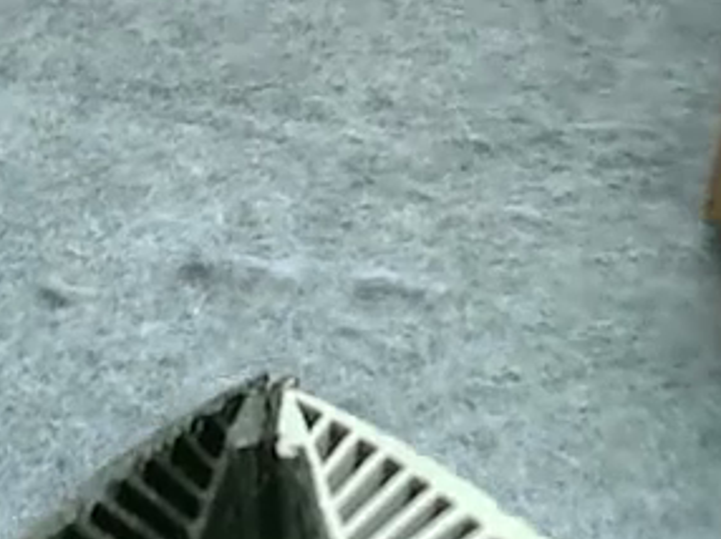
Q1. Which is farther out, the spot at (1,235) or the spot at (628,512)?
A1. The spot at (1,235).

Q2. How far is it from the spot at (23,520) over to the spot at (606,91)? A rough figure will do.
A2. Approximately 0.14 m.

Q3. please estimate depth for the spot at (23,520)
A rough figure will do.
A3. Approximately 0.20 m.

Q4. Distance from camera to the spot at (606,91): does it exceed 0.4 m? (yes/no)
A4. No.

Q5. the depth at the spot at (392,253)? A rough figure will do.
A5. Approximately 0.21 m.

Q6. distance from camera to the spot at (669,102)? A rough figure will do.
A6. Approximately 0.22 m.

